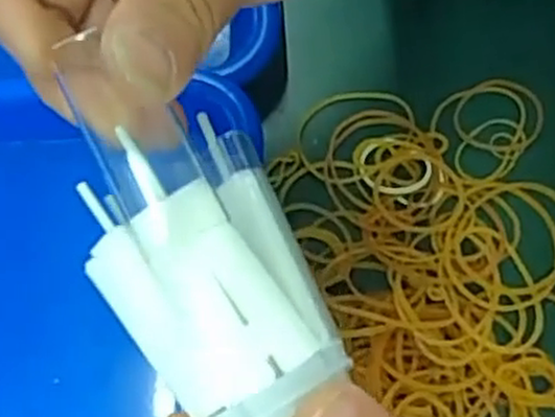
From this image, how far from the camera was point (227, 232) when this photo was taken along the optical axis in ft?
0.558

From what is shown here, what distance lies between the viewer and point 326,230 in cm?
31.7

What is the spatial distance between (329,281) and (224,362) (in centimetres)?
14.0

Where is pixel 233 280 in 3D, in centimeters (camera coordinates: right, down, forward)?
(-1.0, 1.5, 16.9)

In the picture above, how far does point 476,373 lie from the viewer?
0.287m

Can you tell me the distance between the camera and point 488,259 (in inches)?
12.12

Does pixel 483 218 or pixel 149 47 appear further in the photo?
pixel 483 218

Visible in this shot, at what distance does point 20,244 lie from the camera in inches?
12.14

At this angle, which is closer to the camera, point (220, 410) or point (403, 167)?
point (220, 410)

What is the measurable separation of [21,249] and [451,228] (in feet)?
0.556

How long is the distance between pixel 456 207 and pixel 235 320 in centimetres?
16.9

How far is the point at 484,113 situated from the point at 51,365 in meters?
0.202

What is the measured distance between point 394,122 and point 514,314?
88 millimetres

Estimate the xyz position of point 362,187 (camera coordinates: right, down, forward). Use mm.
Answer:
(34, -9, 320)

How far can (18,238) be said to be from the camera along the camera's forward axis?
1.011 feet

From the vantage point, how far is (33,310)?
0.308m

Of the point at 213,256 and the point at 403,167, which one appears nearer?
the point at 213,256

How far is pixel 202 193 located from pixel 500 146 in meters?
0.188

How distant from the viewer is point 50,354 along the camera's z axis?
1.000 feet

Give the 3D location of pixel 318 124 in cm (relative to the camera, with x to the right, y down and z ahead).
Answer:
(1.7, -3.5, 32.8)

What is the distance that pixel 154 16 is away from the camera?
0.533 feet
